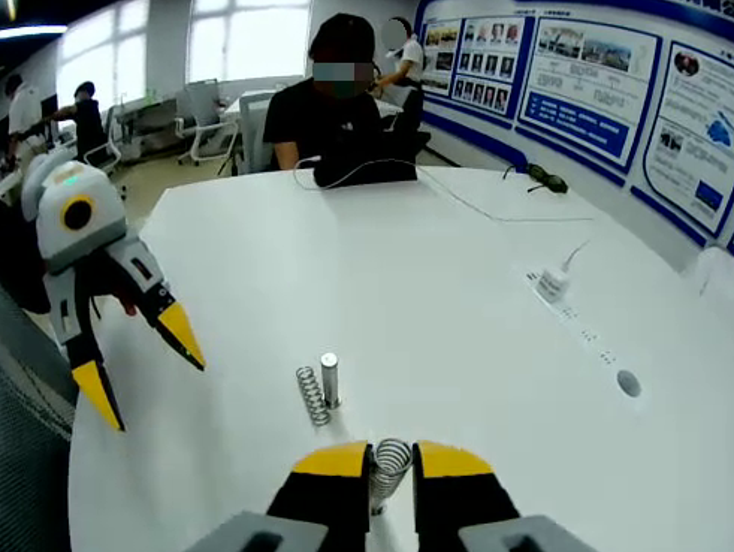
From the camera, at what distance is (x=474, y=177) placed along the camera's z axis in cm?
77.1

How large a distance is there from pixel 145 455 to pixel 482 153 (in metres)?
3.41

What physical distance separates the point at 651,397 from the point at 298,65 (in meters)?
4.78

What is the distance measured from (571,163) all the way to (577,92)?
58.7 centimetres

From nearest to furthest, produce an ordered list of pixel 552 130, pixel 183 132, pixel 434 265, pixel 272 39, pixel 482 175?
pixel 434 265 < pixel 482 175 < pixel 552 130 < pixel 183 132 < pixel 272 39

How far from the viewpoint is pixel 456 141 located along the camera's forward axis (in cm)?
333.0

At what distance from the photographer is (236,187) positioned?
0.60m

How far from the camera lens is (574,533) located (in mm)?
141

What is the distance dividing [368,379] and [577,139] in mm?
2439

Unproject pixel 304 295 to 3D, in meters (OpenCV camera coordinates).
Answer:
(-0.071, 0.021, 0.351)

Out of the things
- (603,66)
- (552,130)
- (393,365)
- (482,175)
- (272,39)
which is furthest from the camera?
(272,39)

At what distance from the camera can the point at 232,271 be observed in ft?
1.23

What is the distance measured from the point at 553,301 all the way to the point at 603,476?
24.3cm

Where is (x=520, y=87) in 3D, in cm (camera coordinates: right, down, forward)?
(130.6, -170.1, 218.1)

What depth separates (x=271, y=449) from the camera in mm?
205

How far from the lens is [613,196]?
1.62 metres

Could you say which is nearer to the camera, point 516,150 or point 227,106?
point 516,150

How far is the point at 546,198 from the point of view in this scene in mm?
734

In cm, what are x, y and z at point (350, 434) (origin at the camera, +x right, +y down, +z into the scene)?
(-1.5, 12.2, 22.2)

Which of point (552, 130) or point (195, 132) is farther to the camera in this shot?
point (195, 132)

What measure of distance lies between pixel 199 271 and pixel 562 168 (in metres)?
2.53

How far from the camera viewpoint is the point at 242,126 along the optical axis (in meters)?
1.08

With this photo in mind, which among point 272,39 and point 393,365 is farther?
point 272,39
